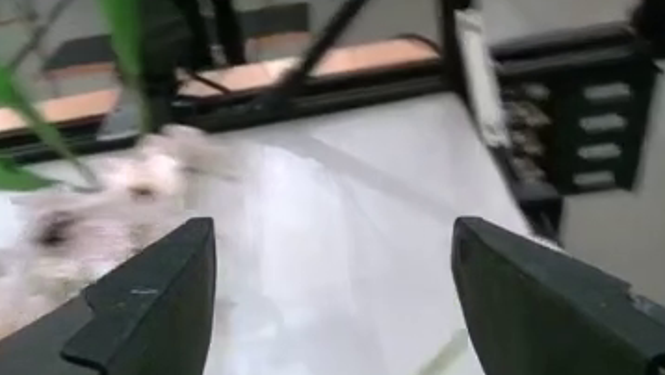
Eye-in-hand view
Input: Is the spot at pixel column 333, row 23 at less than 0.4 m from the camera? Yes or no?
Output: No.
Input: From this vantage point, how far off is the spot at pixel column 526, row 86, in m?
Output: Approx. 0.762 m.
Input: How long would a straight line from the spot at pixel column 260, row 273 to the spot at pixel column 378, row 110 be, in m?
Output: Approx. 0.287 m.
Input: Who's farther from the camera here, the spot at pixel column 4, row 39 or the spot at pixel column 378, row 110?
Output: The spot at pixel column 4, row 39.
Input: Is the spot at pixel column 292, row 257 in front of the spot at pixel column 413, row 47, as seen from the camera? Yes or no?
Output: Yes.
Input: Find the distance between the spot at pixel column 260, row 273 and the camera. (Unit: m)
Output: Approx. 0.544 m.
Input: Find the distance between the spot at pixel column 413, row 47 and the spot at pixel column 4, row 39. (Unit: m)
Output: Approx. 3.653 m.
